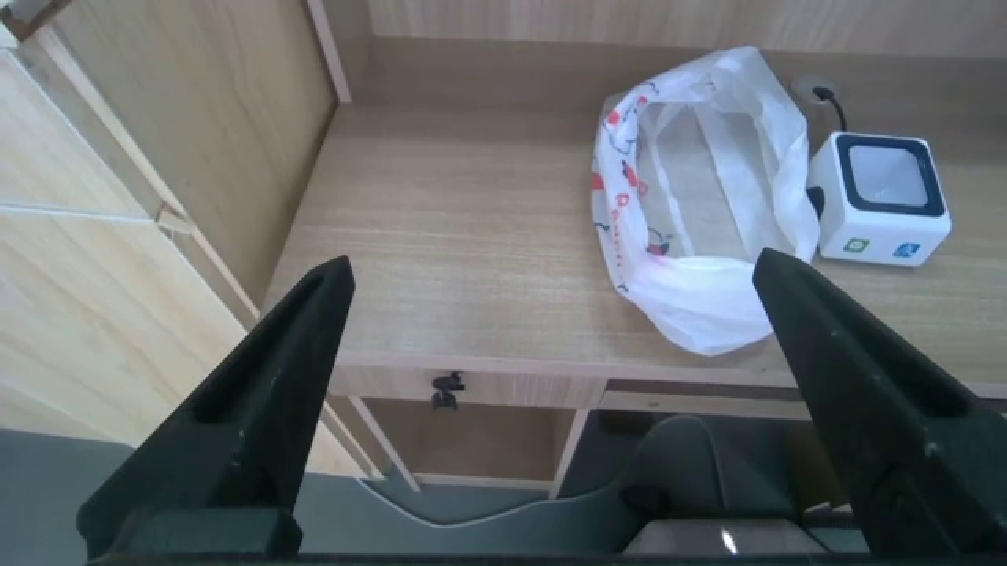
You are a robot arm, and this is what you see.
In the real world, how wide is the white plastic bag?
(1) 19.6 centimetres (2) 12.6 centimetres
(1)

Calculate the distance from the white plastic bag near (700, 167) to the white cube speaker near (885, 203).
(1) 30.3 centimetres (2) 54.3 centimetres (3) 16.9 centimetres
(3)

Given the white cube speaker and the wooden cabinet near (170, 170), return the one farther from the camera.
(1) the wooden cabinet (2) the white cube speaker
(2)

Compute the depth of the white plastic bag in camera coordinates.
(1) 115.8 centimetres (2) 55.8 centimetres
(2)

